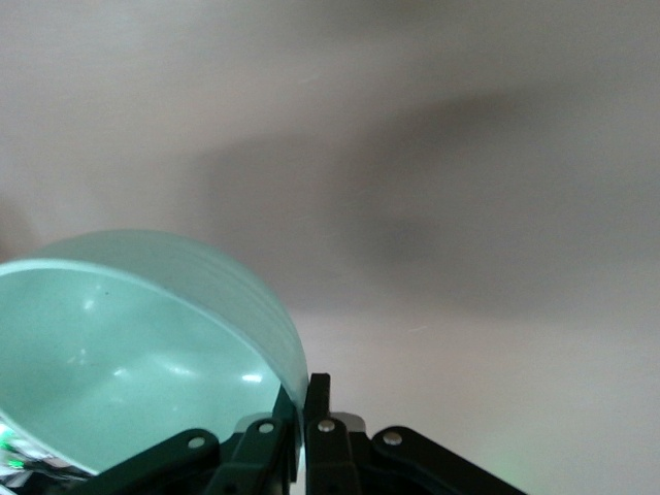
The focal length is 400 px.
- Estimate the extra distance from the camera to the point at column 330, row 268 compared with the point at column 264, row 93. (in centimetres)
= 6.3
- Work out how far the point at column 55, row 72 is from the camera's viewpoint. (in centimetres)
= 24.9
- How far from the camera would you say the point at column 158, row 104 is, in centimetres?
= 23.7
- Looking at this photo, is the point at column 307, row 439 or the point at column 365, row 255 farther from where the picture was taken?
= point at column 365, row 255
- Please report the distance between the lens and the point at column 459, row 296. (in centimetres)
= 25.4
